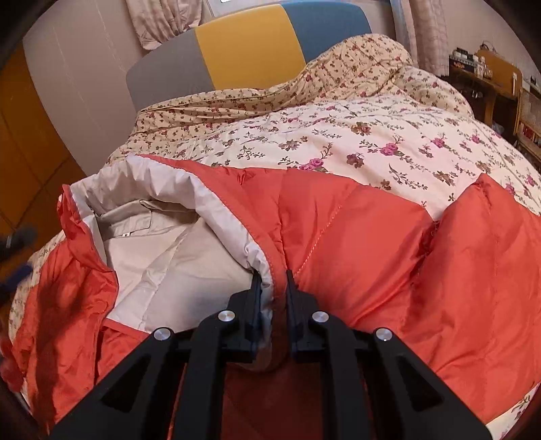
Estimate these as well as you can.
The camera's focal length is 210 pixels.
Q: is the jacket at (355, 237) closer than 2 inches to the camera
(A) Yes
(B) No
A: B
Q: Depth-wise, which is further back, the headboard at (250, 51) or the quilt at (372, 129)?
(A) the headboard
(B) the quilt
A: A
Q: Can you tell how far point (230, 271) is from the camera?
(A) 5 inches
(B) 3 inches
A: A
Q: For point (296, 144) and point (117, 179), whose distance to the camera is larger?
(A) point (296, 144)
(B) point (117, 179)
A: A
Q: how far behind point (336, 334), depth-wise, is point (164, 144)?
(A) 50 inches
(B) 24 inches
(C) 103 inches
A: B
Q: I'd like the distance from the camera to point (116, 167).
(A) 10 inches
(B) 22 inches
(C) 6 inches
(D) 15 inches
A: C
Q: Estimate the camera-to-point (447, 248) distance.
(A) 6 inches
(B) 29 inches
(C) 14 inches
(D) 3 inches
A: D
